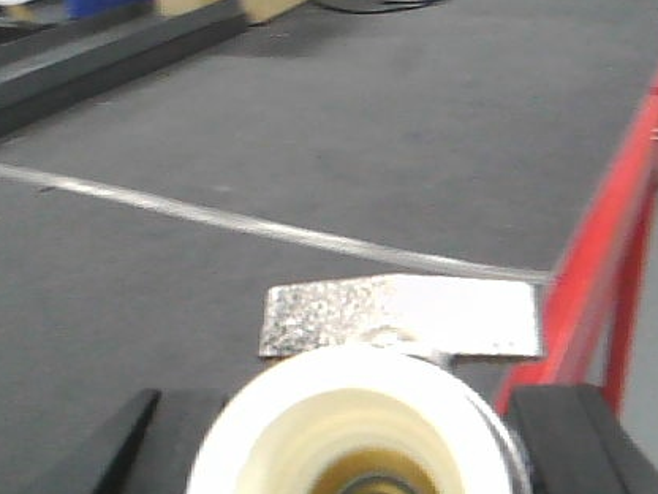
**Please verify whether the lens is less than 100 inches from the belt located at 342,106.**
yes

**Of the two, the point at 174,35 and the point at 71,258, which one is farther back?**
the point at 174,35

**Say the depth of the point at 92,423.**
roughly 24.7 inches

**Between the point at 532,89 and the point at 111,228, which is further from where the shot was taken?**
the point at 532,89

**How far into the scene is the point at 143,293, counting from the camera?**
roughly 31.5 inches

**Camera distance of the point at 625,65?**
roughly 52.1 inches

